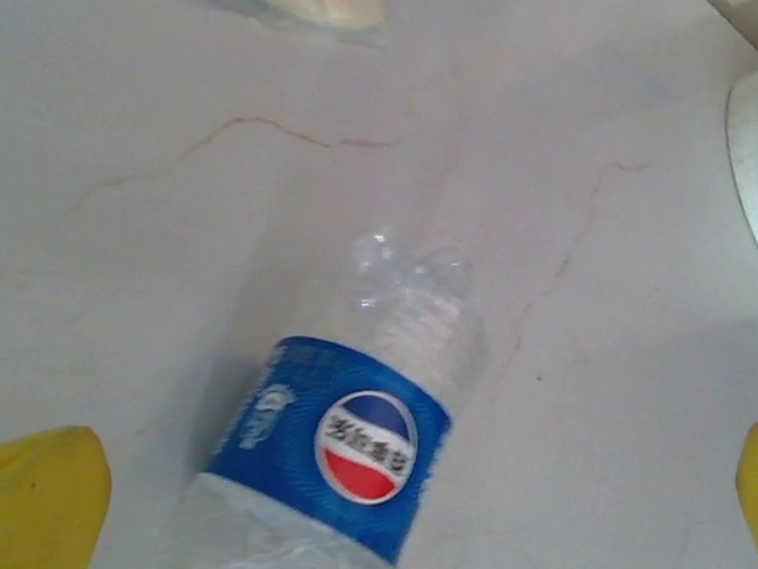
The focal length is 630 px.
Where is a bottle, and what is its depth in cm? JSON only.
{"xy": [297, 516], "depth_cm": 14.2}
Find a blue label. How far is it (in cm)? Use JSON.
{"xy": [336, 436], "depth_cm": 15.2}
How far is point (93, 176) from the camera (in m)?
0.181
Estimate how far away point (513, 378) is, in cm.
27.9
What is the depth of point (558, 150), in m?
0.348
